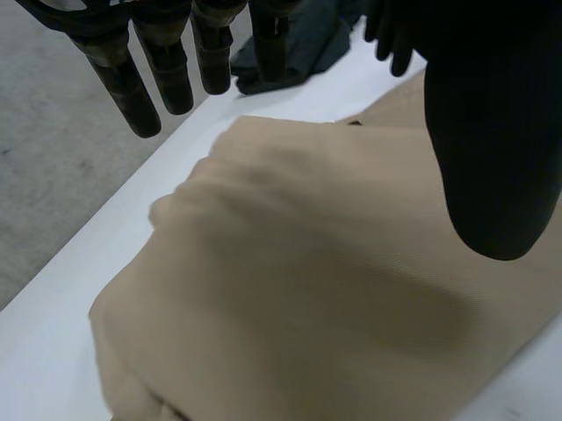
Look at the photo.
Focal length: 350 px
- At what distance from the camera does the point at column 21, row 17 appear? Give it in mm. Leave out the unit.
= 584
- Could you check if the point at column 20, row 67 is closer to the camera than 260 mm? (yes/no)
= No
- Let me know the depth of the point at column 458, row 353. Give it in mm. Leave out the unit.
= 173
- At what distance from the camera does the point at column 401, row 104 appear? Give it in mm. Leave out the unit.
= 351
